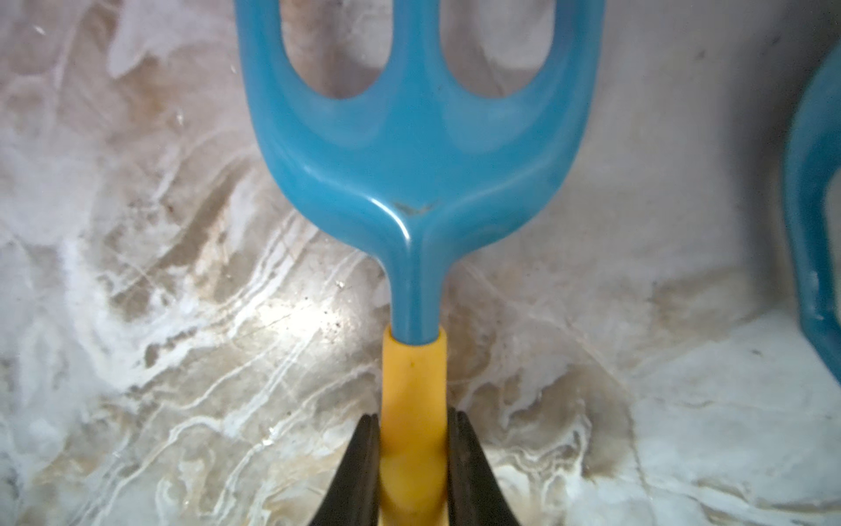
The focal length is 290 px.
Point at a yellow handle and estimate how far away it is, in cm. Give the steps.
Pixel: (413, 426)
Endpoints: (380, 427), (446, 428)
Size in pixels = sqrt((446 - 380)**2 + (428 - 427)**2) = 66 px
Real size ~ 1.7 cm
Distance from the camera = focal length * real size / size in pixels = 290 * 1.7 / 66 = 7.5 cm
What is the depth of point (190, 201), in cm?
8.8
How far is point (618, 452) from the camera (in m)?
0.102
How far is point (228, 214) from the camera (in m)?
0.089
